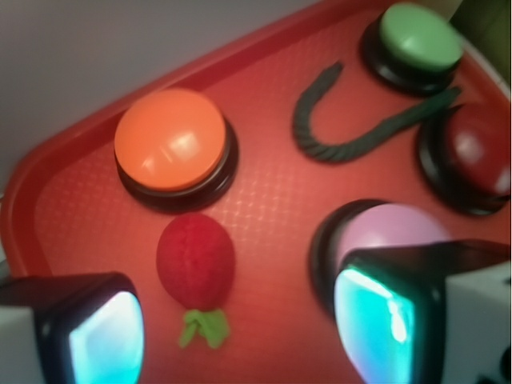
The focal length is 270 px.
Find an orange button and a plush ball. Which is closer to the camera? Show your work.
Orange button: pixel (170, 149), depth ≈ 15.6 cm
Plush ball: pixel (196, 261), depth ≈ 13.5 cm
Depths: 13.5 < 15.6
Answer: plush ball
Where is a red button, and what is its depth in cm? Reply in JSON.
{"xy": [474, 153], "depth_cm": 16.5}
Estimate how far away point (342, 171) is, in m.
0.19
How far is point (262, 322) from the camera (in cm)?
16.2
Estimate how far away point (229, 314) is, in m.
0.16
